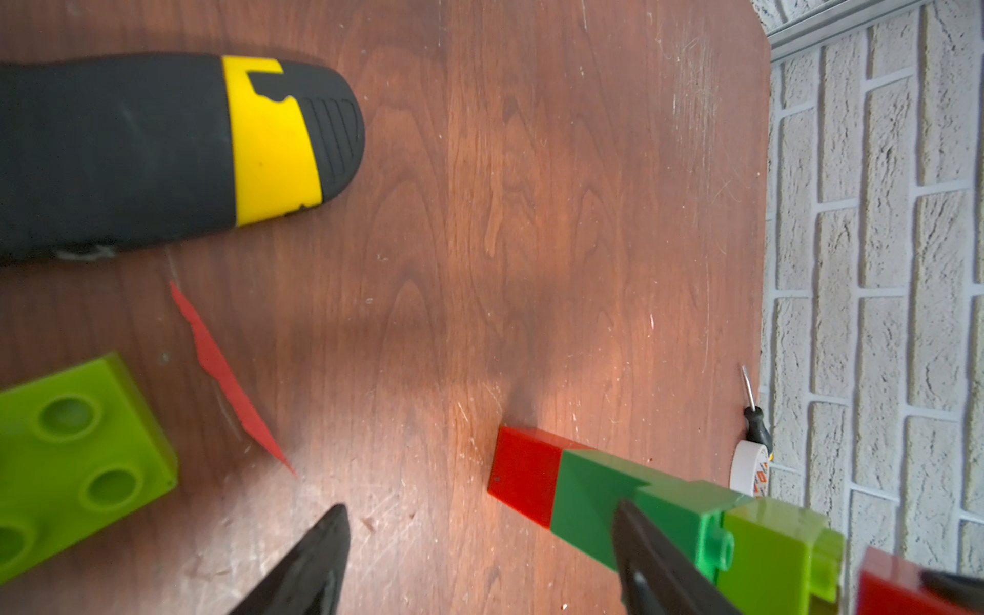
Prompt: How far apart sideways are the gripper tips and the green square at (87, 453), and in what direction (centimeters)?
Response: 8.2 cm to the left

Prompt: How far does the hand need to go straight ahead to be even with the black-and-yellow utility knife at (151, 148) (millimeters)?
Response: 23 mm

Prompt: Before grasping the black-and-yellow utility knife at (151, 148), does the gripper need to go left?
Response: Yes

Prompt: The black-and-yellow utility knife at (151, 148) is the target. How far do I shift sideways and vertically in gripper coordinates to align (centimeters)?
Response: 7.5 cm to the left and 8.5 cm up

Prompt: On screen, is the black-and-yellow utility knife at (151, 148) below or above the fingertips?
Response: Above

